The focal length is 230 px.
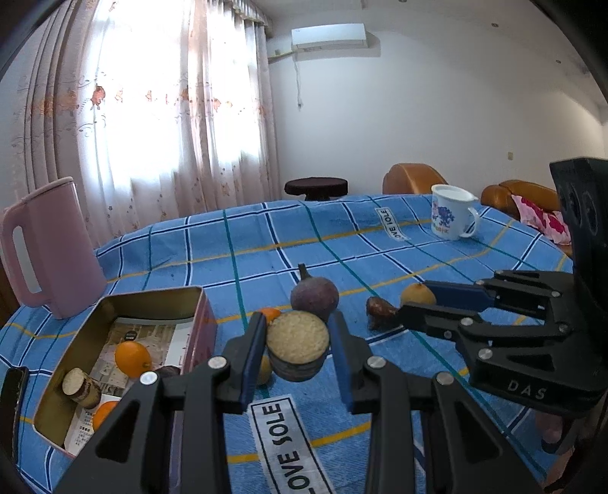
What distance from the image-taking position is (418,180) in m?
1.236

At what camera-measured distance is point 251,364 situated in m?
0.081

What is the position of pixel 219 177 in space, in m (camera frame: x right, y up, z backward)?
(-0.573, 0.607, -1.562)

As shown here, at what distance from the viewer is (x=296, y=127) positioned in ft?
7.495

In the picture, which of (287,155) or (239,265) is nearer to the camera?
(239,265)

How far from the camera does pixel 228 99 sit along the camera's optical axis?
1.486 meters

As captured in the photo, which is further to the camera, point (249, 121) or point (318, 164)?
point (318, 164)

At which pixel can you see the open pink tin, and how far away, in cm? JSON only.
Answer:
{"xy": [152, 300], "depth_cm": 22.6}

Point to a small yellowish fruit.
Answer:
(264, 370)

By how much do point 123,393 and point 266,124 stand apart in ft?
8.135

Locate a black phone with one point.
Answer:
[11, 395]

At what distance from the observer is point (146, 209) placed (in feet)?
3.340

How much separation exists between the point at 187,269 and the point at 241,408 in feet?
1.083

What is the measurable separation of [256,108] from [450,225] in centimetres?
216.3

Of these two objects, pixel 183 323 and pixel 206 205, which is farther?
pixel 206 205

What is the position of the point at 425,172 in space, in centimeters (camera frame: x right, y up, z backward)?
(84.0, 57.4, -127.7)

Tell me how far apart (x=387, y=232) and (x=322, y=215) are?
0.135 metres

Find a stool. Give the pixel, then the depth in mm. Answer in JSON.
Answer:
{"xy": [316, 187], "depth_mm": 2008}

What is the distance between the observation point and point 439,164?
204.9cm

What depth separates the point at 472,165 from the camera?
1.927 meters

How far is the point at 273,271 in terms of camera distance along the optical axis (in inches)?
13.13
